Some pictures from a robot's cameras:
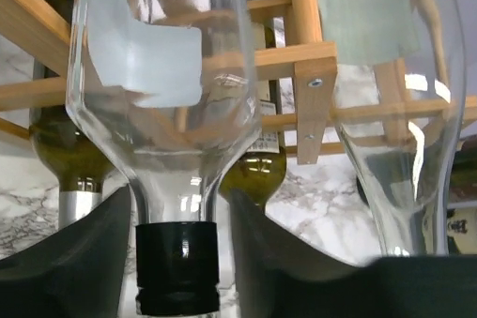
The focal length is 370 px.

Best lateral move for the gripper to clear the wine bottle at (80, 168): right.
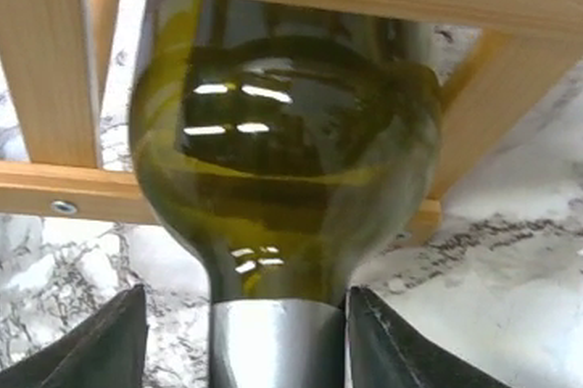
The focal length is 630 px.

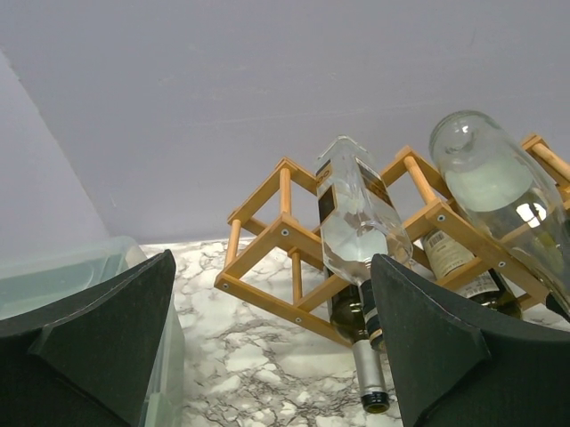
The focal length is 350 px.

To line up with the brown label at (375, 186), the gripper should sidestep right.
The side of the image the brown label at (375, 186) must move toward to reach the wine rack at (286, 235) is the left.
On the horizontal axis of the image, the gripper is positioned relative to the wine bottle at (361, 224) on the left.
